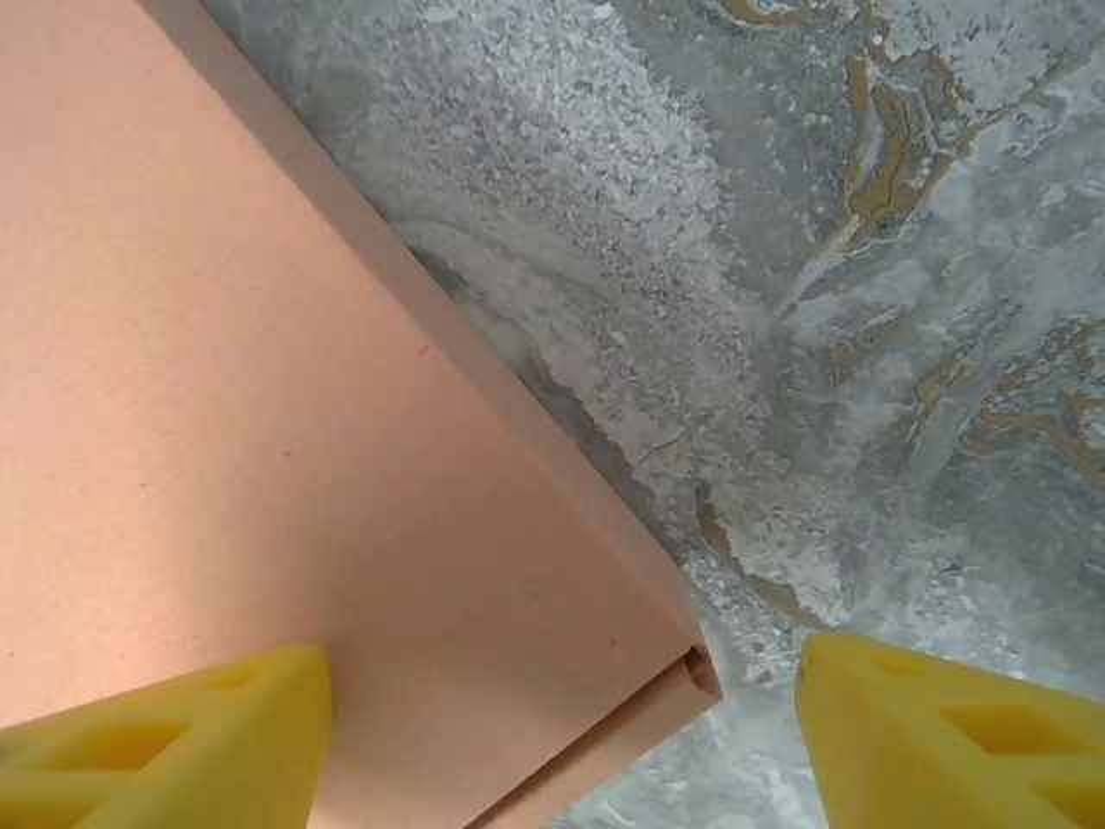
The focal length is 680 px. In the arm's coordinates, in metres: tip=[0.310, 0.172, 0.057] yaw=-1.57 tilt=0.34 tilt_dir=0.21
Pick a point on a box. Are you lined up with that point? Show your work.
Box: at (259, 432)
Where the gripper would land: (563, 665)
Offset right in the picture ~ -0.040 m
Offset up in the picture ~ 0.034 m
Picture right, in the arm's axes = (cos(yaw), sin(yaw)) = (cos(-1.57), sin(-1.57)) = (0.001, -1.000)
Picture up, in the arm's axes = (-sin(yaw), cos(yaw)) = (1.000, 0.001)
Move = offset right * picture right + offset up * picture up = -0.040 * (0.001, -1.000) + 0.034 * (1.000, 0.001) = (0.034, 0.040) m
Target = tip + move = (0.310, 0.172) + (0.034, 0.040) = (0.344, 0.212) m
Distance to move = sqrt(0.034**2 + 0.040**2) = 0.052 m
Lined up (within 0.02 m)? 0.052 >= 0.02, so no
